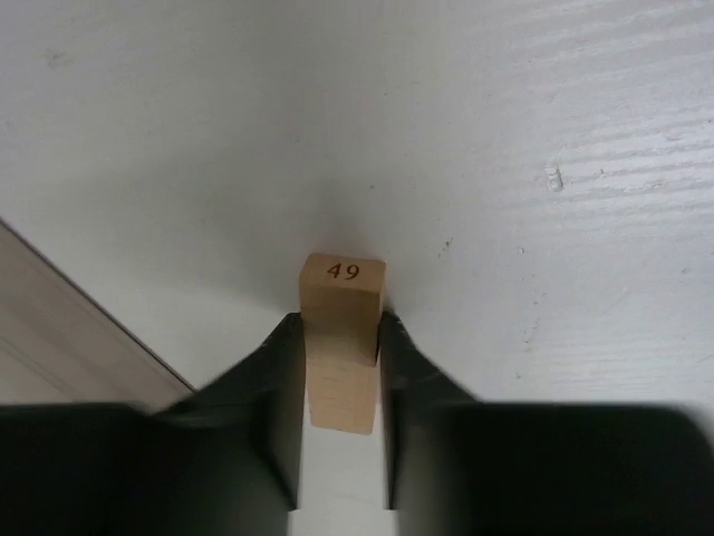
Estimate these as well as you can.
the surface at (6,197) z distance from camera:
144 millimetres
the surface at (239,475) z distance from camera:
62 millimetres
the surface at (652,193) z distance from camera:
106 millimetres
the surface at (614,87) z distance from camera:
93 millimetres
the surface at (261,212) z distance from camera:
130 millimetres
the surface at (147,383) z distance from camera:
196 millimetres
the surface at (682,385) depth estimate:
142 millimetres
